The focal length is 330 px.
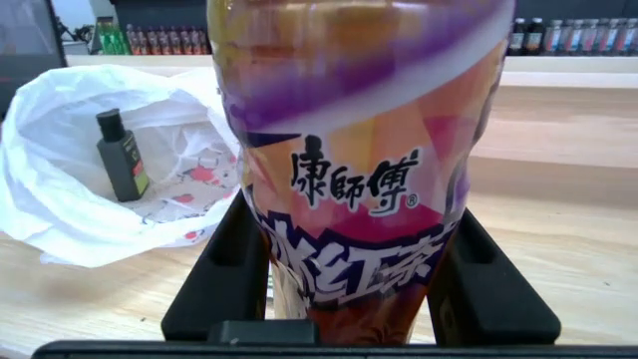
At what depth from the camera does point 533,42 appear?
1587 mm

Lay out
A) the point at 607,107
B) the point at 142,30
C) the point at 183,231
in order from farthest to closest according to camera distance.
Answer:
the point at 142,30
the point at 607,107
the point at 183,231

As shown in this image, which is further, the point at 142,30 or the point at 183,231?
the point at 142,30

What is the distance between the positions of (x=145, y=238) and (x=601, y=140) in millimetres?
656

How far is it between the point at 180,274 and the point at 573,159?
1.984 ft

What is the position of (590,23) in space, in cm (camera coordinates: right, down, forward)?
(127.4, -73.3, 150.0)

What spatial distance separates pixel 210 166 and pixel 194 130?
0.072 metres

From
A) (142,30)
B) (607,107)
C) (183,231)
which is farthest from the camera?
(142,30)

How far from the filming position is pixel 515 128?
521 millimetres

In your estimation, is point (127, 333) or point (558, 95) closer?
point (127, 333)

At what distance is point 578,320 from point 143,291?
419 mm

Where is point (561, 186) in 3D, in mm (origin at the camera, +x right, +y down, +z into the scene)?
(358, 9, 472)

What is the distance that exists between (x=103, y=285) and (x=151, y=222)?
0.302 feet

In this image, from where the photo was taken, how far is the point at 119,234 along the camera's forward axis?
0.339 meters

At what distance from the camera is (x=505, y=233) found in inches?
15.43

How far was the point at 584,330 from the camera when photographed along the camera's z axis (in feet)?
0.927

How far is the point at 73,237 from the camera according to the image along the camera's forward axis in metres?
0.310

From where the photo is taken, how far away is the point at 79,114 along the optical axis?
423 mm

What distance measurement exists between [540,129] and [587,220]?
17.1cm

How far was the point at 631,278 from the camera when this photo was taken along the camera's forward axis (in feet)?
1.079

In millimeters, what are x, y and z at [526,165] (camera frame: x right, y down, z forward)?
(343, -26, 529)

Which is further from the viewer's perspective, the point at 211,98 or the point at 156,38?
the point at 156,38

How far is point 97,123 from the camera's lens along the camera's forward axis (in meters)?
0.441
